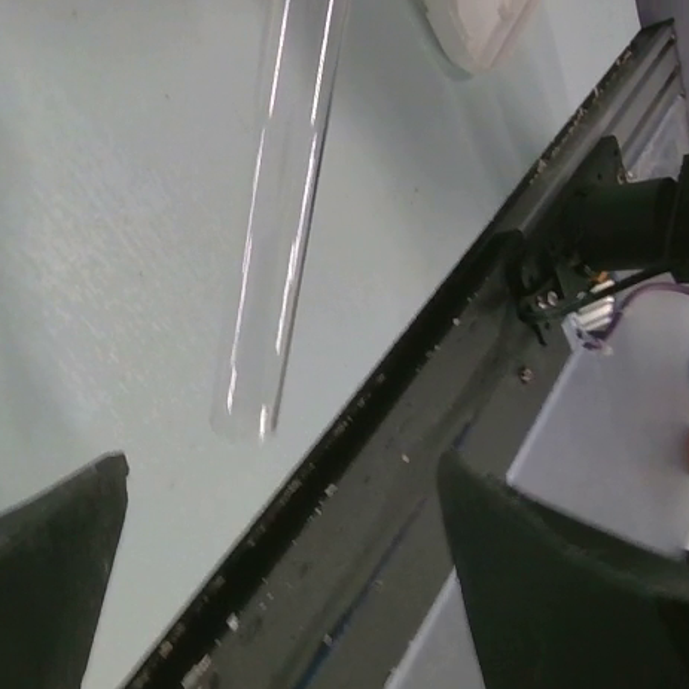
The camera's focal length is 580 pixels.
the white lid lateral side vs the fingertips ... right
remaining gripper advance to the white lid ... 28.1cm
